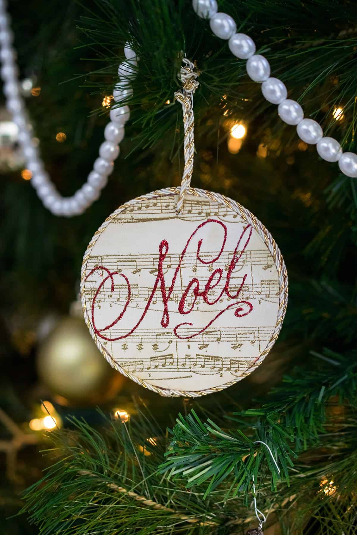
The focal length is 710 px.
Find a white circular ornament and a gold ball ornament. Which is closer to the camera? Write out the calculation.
White circular ornament: at (183, 292), depth ≈ 32.2 cm
Gold ball ornament: at (76, 366), depth ≈ 47.3 cm
Comparison: 32.2 < 47.3
Closer: white circular ornament
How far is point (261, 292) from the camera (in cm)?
32.0
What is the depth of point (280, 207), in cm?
43.1
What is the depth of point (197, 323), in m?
0.321
